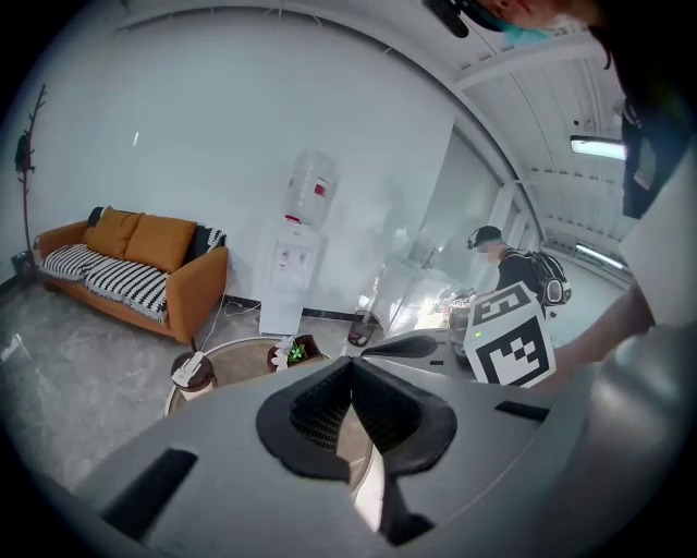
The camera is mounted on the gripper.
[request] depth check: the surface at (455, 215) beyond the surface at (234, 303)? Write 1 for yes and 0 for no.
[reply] 1
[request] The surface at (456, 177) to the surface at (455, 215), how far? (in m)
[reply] 0.48 meters
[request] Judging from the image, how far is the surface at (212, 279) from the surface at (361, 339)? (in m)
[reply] 1.31 meters
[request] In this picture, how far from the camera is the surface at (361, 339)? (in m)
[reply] 1.48 meters
